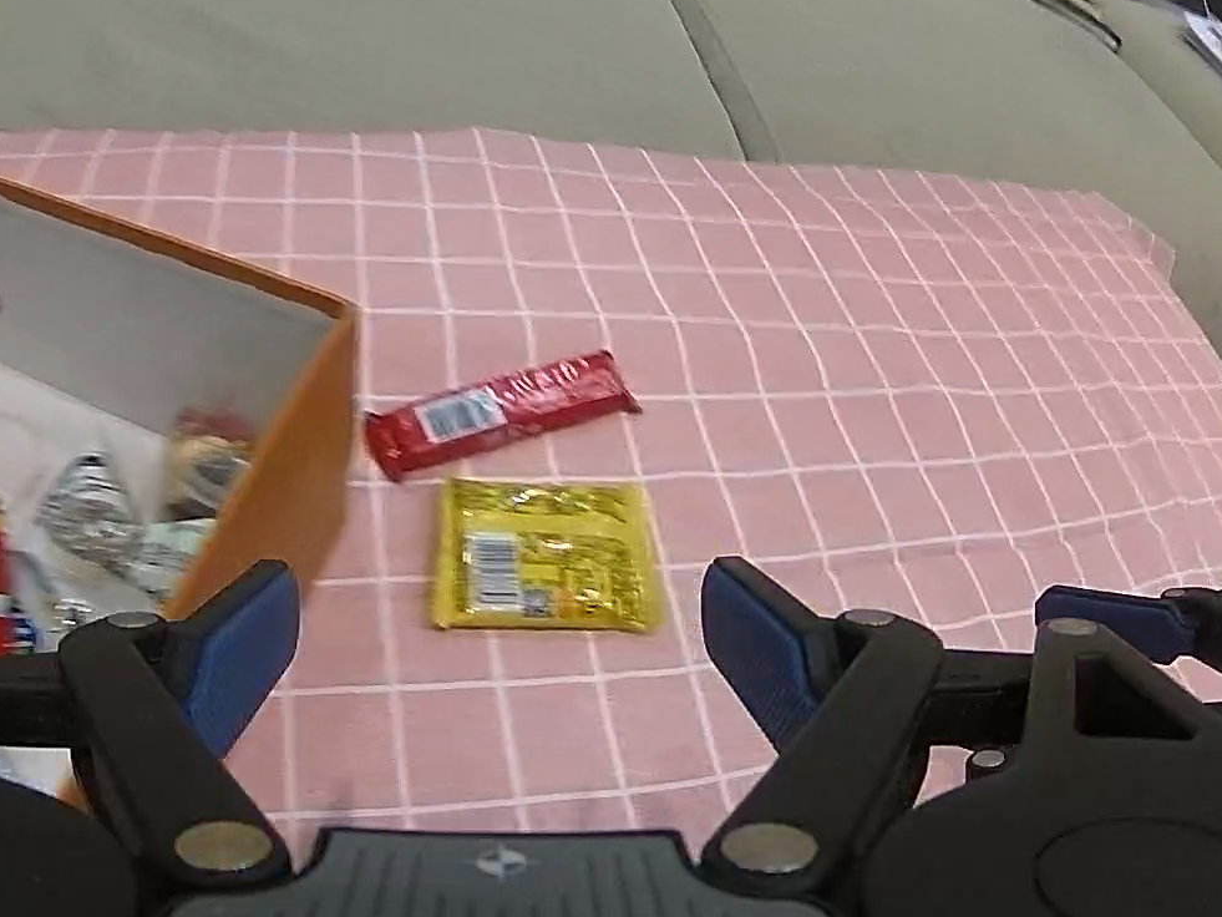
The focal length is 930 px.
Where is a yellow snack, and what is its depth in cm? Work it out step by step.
Location: (526, 555)
Edge pixels: (438, 552), (651, 557)
Apparent span = √((651 - 438)² + (557 - 552)²) = 213 px
Real span ≈ 8.6 cm
Depth = focal length × real span / apparent span = 930 × 8.6 / 213 = 37.5 cm
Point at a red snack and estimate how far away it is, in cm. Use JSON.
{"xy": [553, 396], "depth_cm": 40.6}
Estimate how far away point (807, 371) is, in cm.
46.1
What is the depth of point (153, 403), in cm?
35.1
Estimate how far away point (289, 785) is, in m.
0.283
